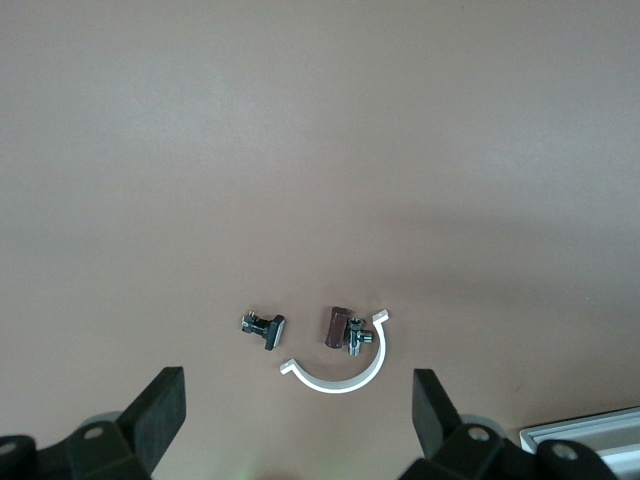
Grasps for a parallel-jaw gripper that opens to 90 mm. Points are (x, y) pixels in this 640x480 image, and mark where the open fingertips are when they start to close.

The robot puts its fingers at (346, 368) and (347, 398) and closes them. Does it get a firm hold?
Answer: Yes

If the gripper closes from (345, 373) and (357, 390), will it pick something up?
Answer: Yes

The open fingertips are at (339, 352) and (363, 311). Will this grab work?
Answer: Yes

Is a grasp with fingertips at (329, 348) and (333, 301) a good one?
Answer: Yes

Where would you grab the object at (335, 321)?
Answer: [[331, 351], [360, 310]]

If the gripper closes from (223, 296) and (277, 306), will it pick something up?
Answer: No

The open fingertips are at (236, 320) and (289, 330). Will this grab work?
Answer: Yes

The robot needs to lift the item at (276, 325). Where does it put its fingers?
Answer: [[261, 347], [264, 313]]

